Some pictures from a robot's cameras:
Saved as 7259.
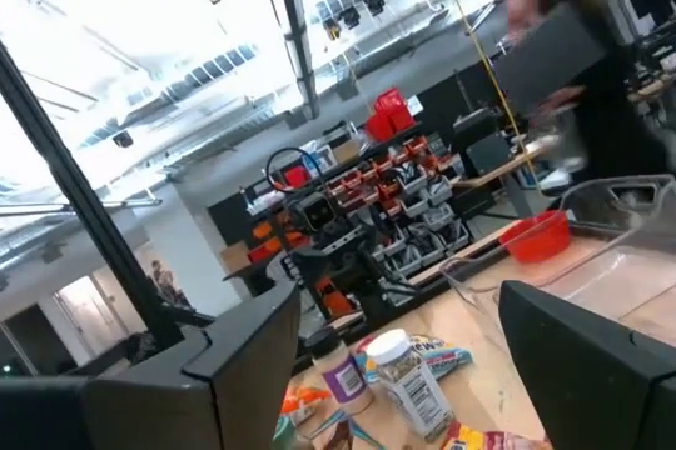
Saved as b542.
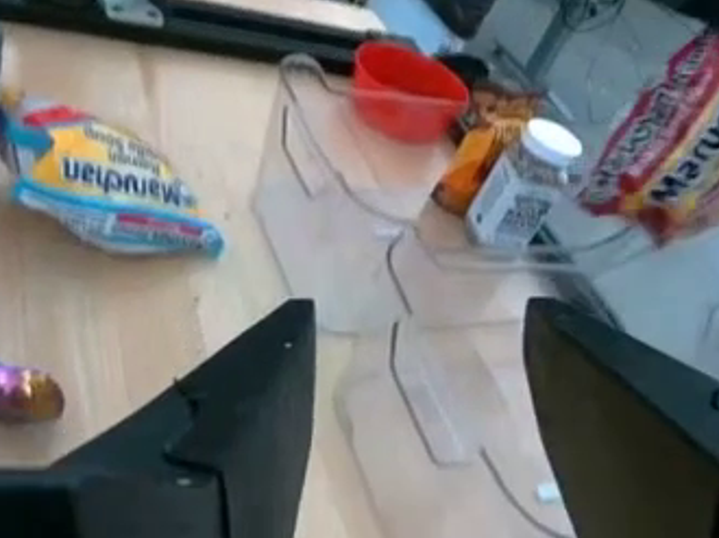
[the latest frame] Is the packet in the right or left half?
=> left
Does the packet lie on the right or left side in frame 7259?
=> right
